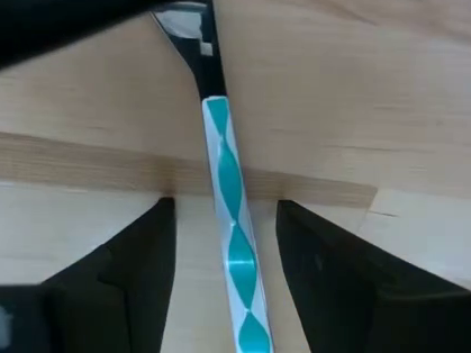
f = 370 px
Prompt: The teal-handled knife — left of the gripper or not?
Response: Yes

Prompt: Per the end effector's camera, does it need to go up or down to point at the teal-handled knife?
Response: Up

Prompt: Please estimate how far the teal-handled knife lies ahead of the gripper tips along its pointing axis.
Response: 9 mm

